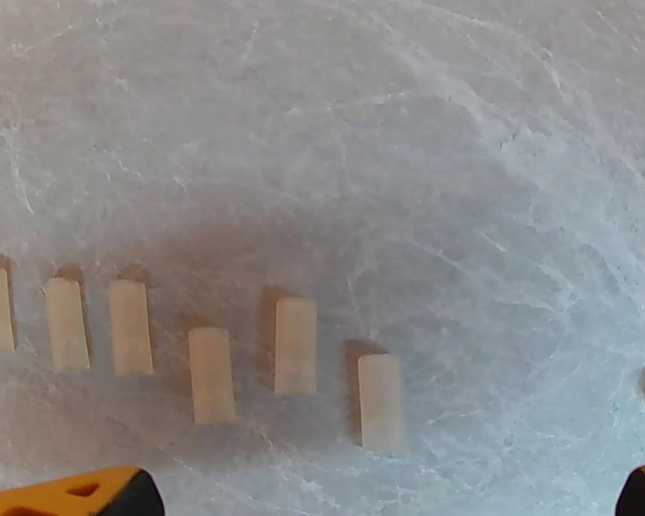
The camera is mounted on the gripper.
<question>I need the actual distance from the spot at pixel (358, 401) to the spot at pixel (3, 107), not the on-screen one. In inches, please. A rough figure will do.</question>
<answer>9 inches</answer>
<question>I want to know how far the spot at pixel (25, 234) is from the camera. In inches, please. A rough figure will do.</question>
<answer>9 inches</answer>
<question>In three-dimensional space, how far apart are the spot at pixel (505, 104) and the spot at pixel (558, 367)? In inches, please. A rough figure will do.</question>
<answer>5 inches</answer>
